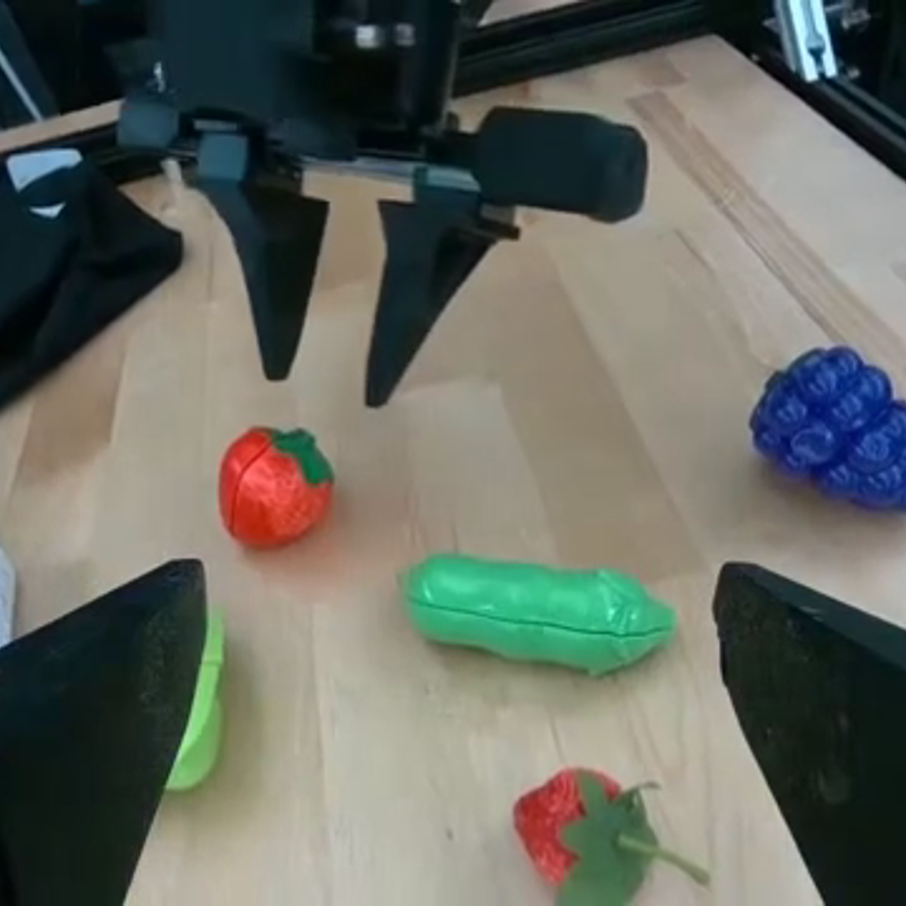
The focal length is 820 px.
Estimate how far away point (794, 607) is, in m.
0.090
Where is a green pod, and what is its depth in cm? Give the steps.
Pixel: (575, 617)
Edges: (409, 603), (672, 628)
Apparent size = √((672 − 409)² + (628 − 603)²) = 264 px
True size ≈ 8.5 cm
Distance from the camera = focal length × true size / apparent size = 820 × 8.5 / 264 = 26.4 cm
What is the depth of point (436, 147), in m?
0.258
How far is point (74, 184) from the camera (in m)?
0.551
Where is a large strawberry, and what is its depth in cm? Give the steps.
Pixel: (273, 466)
Edges: (276, 431), (276, 544)
Apparent size = 544 − 431 = 113 px
True size ≈ 4.4 cm
Distance from the camera = focal length × true size / apparent size = 820 × 4.4 / 113 = 31.9 cm
